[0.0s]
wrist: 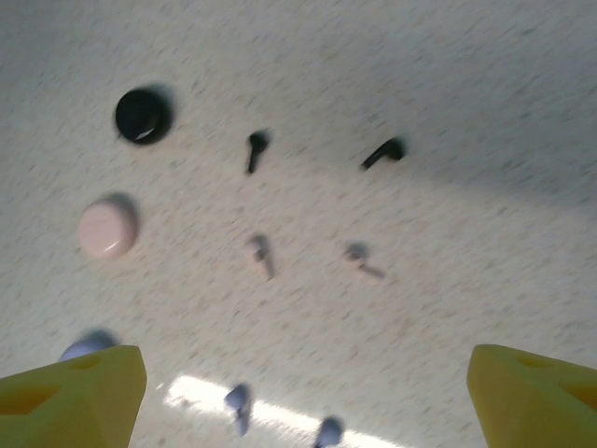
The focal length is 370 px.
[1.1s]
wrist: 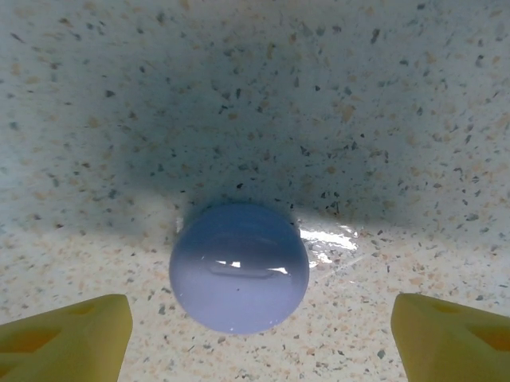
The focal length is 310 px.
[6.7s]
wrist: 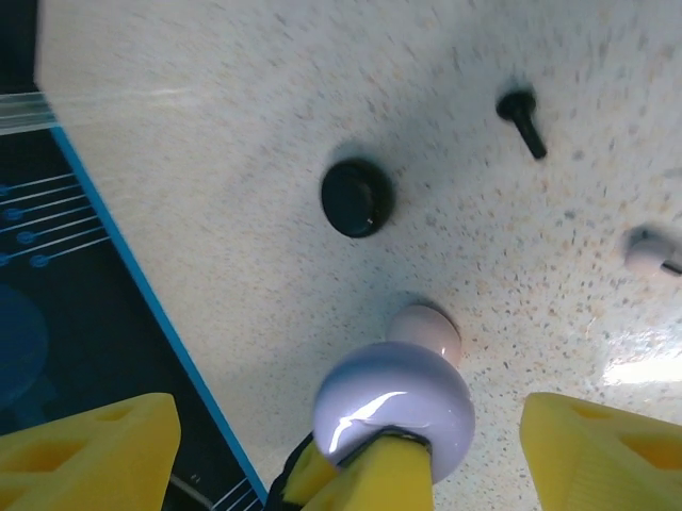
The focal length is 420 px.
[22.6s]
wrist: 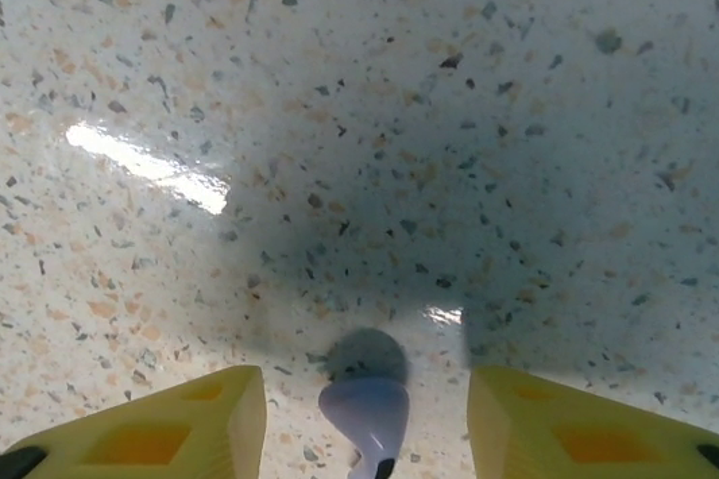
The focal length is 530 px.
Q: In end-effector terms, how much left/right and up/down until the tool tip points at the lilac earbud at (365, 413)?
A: Shift it 0.000 m to the left and 0.007 m down.
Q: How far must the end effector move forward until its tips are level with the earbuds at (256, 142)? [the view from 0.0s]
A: About 0.216 m, forward only.
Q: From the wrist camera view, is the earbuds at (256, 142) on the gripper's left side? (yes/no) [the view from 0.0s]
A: yes
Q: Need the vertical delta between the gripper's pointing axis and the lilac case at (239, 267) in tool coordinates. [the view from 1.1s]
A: 0.005 m up relative to the gripper axis.
